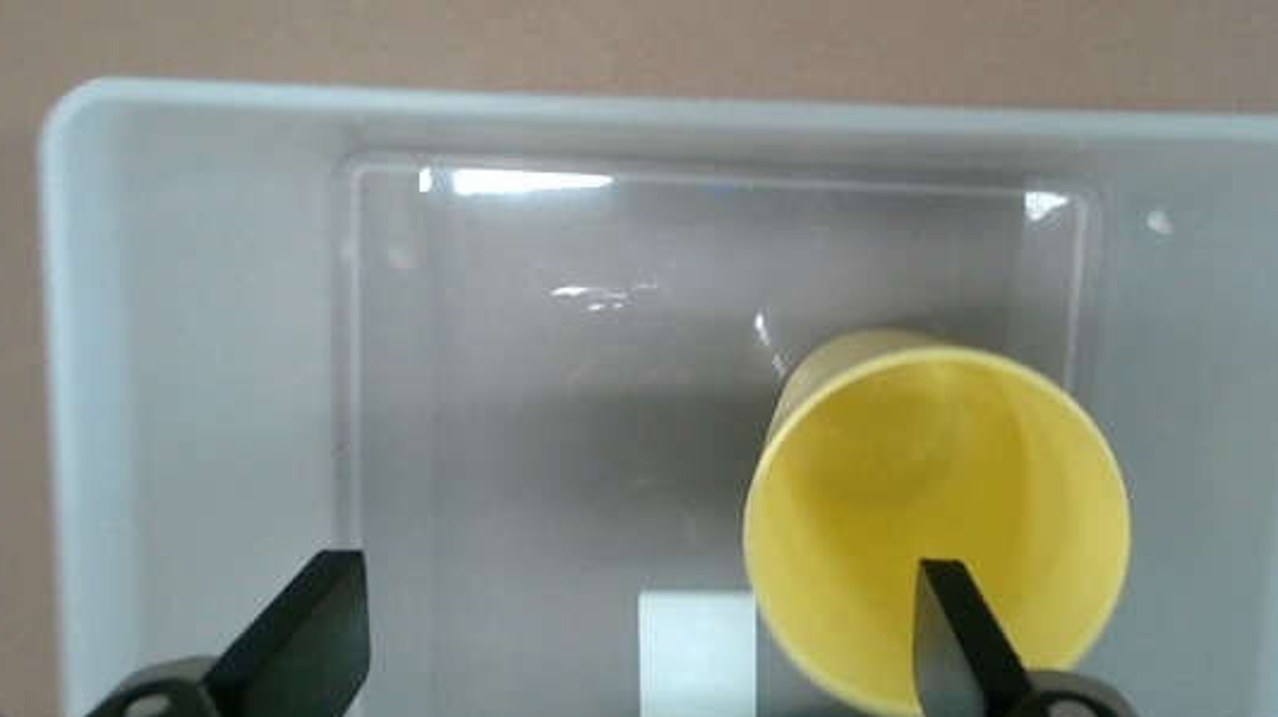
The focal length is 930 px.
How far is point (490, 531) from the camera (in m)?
0.282
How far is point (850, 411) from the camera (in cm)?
27.0
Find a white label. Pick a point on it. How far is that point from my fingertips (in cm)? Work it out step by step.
Where the fingertips would meet: at (644, 611), depth ≈ 16.4 cm
White label: at (696, 658), depth ≈ 28.3 cm
Forward = object depth − fingertip depth = 28.3 − 16.4 = 11.9 cm
Right of the fingertips ≈ 0.8 cm
Down from the fingertips ≈ 5.9 cm
Total distance = √(forward² + right² + down²) = √(11.9² + 0.8² + 5.9²) = 13.3 cm
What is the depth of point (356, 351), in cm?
27.8
